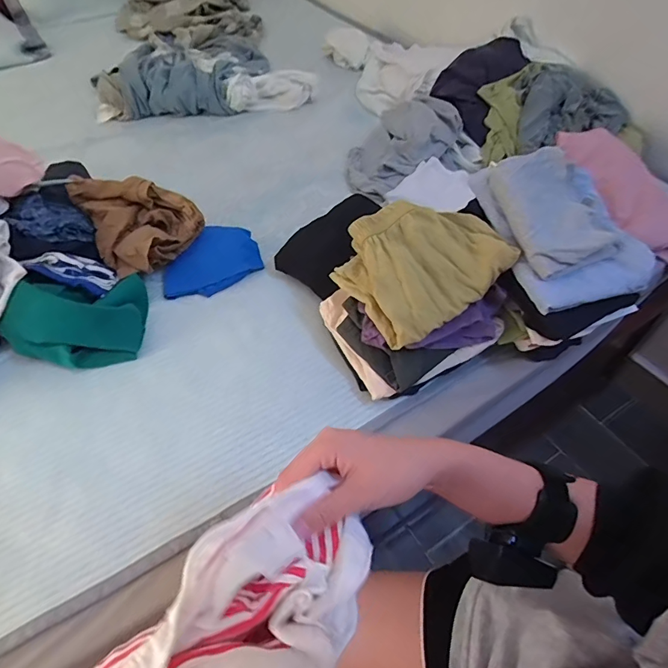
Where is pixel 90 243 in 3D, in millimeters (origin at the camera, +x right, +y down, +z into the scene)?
(-431, -160, 781)

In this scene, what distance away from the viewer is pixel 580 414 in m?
1.166

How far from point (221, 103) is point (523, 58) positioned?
71.8 centimetres

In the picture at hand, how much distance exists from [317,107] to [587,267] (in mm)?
863

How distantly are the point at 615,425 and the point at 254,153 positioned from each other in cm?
112.6

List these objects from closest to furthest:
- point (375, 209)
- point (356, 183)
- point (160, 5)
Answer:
1. point (375, 209)
2. point (356, 183)
3. point (160, 5)

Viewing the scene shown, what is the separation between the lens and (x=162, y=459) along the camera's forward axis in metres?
0.582

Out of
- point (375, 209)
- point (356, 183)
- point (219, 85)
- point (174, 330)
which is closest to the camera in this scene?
point (174, 330)

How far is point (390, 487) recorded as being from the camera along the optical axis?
12.21 inches

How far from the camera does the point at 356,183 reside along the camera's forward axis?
2.978 ft

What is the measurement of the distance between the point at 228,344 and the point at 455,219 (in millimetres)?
376

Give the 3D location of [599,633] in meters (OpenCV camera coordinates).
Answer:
(0.233, 0.263, 0.388)

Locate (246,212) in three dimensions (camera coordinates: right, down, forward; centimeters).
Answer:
(-17.5, -24.4, 88.3)

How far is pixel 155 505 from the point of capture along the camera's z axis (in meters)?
0.546

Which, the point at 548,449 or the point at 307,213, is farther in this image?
the point at 548,449

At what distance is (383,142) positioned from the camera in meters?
0.948

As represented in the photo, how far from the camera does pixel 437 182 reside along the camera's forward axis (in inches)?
35.96

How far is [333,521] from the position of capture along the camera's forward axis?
30.5cm

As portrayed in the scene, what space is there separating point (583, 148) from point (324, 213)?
1.709 feet

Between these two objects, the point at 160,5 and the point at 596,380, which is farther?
the point at 160,5

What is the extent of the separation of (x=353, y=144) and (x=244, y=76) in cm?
35.6

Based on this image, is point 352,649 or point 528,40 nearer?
point 352,649

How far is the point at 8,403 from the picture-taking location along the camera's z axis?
63.1cm
